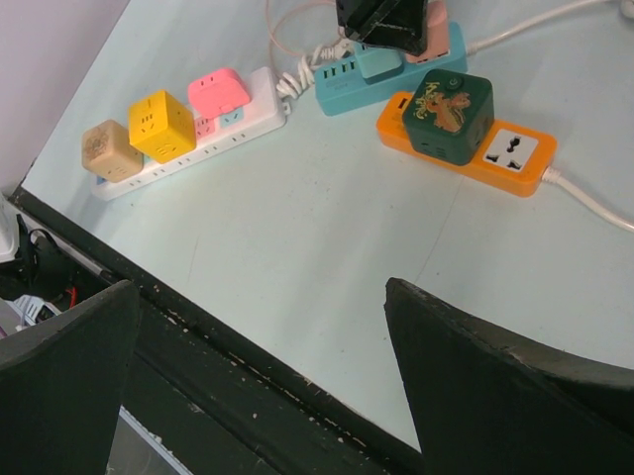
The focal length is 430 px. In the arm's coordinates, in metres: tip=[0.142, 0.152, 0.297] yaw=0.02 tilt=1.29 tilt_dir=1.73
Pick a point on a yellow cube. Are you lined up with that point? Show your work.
Yellow cube: pixel (161, 126)
Spot straight below the gripper: (407, 360)
Error right in the picture: about -0.229 m
Error up in the picture: about 0.269 m
Picture right, in the arm's axes = (cos(yaw), sin(yaw)) = (cos(0.02), sin(0.02)) = (1.000, 0.020)
Picture up, in the arm's axes = (-sin(yaw), cos(yaw)) = (-0.020, 1.000)
Move = error right * picture right + error up * picture up = -0.229 * (1.000, 0.020) + 0.269 * (-0.020, 1.000) = (-0.234, 0.264) m
Goal = tip + move = (0.142, 0.152) + (-0.234, 0.264) = (-0.092, 0.416) m
Length of the move = sqrt((-0.234)^2 + 0.264^2) = 0.353 m
Lined up (within 0.02 m)? 0.353 >= 0.02, so no
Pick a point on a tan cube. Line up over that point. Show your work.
Tan cube: pixel (112, 158)
Spot straight below the gripper: (407, 360)
Error right in the picture: about -0.314 m
Error up in the picture: about 0.253 m
Picture right, in the arm's axes = (cos(yaw), sin(yaw)) = (cos(0.02), sin(0.02)) = (1.000, 0.020)
Picture up, in the arm's axes = (-sin(yaw), cos(yaw)) = (-0.020, 1.000)
Move = error right * picture right + error up * picture up = -0.314 * (1.000, 0.020) + 0.253 * (-0.020, 1.000) = (-0.319, 0.247) m
Goal = tip + move = (0.142, 0.152) + (-0.319, 0.247) = (-0.177, 0.399) m
Length of the move = sqrt((-0.319)^2 + 0.247^2) = 0.403 m
Already lined up (within 0.02 m)? 0.403 >= 0.02, so no
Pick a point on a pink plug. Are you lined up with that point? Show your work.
Pink plug: pixel (217, 93)
Spot straight below the gripper: (407, 360)
Error right in the picture: about -0.165 m
Error up in the picture: about 0.304 m
Picture right, in the arm's axes = (cos(yaw), sin(yaw)) = (cos(0.02), sin(0.02)) = (1.000, 0.020)
Picture up, in the arm's axes = (-sin(yaw), cos(yaw)) = (-0.020, 1.000)
Move = error right * picture right + error up * picture up = -0.165 * (1.000, 0.020) + 0.304 * (-0.020, 1.000) = (-0.171, 0.301) m
Goal = tip + move = (0.142, 0.152) + (-0.171, 0.301) = (-0.029, 0.453) m
Length of the move = sqrt((-0.171)^2 + 0.301^2) = 0.346 m
Lined up (within 0.02 m)? 0.346 >= 0.02, so no
